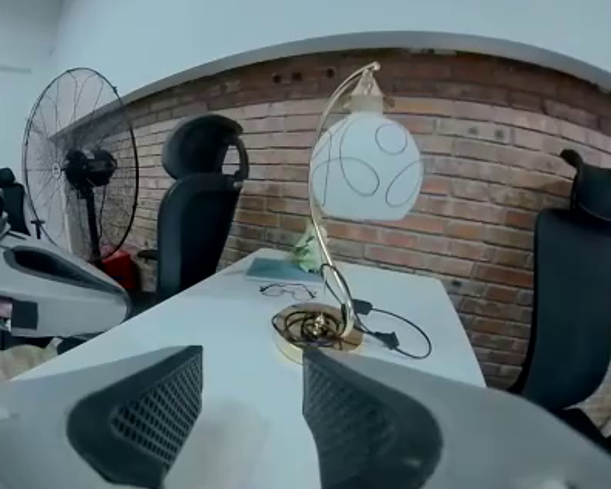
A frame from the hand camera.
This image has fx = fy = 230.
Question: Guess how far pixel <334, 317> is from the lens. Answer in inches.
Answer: 15.3 in

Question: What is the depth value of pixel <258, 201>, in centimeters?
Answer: 85.9 cm

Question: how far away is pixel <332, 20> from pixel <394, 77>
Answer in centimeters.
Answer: 24.9 cm

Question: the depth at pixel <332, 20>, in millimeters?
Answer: 503 mm

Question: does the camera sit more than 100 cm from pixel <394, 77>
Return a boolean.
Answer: false

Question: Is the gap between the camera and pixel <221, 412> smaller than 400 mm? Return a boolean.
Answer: true

